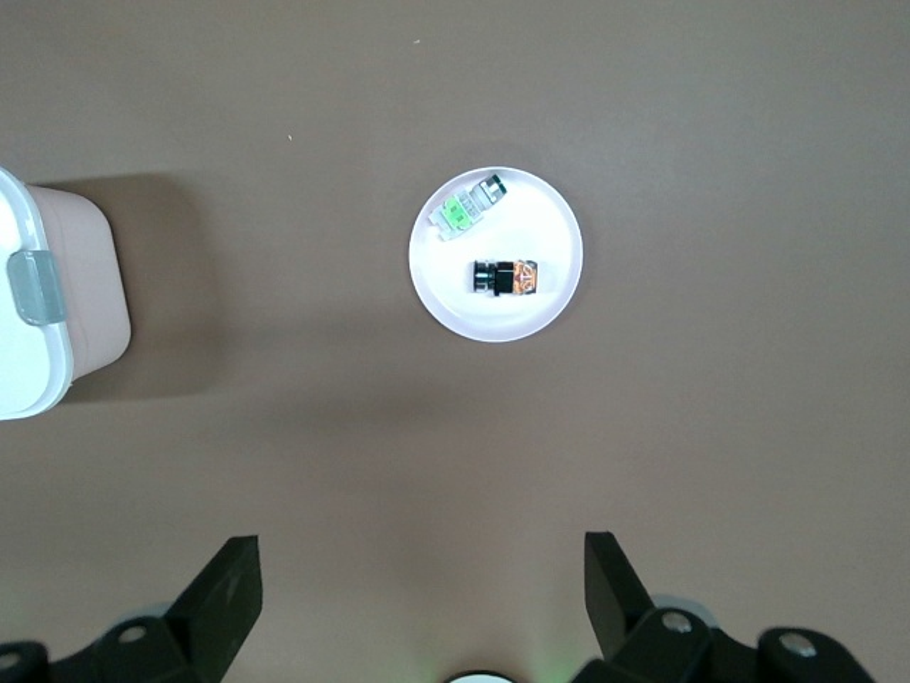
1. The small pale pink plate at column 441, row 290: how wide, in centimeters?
19 cm
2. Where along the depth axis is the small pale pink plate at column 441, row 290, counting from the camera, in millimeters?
612 mm
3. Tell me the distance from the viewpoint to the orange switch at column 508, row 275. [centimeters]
59 cm
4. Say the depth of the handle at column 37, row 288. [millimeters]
479 mm
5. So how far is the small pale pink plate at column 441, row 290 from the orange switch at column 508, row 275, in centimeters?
8 cm
